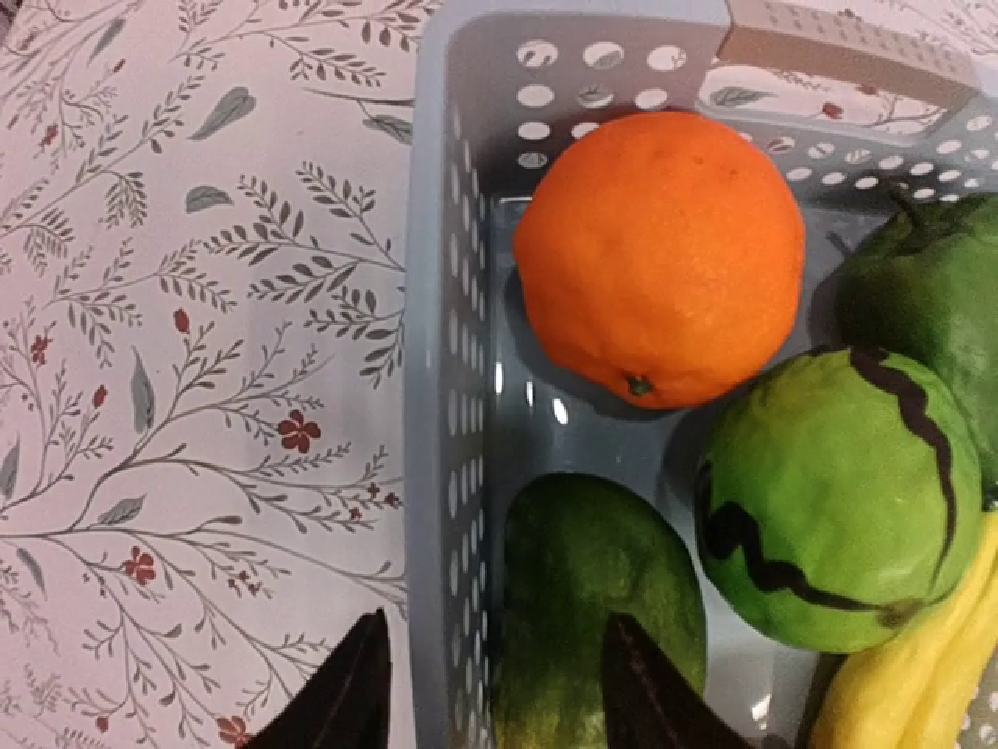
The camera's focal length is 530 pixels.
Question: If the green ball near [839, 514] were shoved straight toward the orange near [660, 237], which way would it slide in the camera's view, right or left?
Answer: Left.

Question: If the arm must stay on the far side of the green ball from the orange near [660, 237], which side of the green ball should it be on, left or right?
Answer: Right.

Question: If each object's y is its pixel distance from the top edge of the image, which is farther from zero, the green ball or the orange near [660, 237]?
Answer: The green ball.

